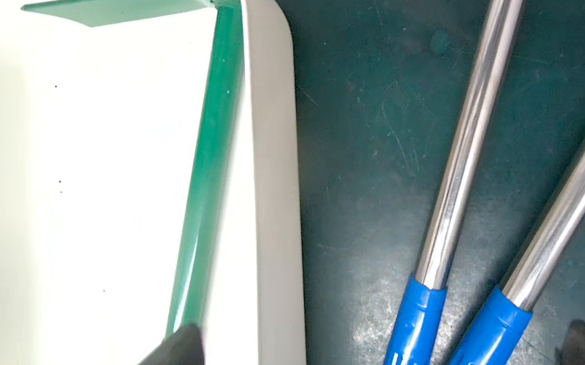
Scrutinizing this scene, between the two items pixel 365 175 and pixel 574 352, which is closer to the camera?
pixel 574 352

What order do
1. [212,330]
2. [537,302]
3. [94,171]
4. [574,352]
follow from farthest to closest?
[94,171] → [212,330] → [537,302] → [574,352]

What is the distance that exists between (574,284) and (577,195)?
0.189ft

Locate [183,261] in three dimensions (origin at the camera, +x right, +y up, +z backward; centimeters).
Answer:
(-7.3, -5.0, -30.5)

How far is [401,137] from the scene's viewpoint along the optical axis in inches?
10.11

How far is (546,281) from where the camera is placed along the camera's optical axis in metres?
0.212

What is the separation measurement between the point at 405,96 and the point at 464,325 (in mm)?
149

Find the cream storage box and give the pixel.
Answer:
(274, 149)

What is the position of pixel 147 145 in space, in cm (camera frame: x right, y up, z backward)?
(-11.1, 3.0, -33.7)

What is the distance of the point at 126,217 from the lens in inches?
13.77

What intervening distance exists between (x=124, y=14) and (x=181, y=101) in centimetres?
7.5

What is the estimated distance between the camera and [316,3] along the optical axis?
272 mm

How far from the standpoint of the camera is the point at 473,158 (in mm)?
218

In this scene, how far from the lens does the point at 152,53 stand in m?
0.328

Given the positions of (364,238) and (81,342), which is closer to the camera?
(364,238)

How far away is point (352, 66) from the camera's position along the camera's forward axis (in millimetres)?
266

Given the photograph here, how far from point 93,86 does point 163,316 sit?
184 millimetres

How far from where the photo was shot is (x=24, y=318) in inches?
14.32
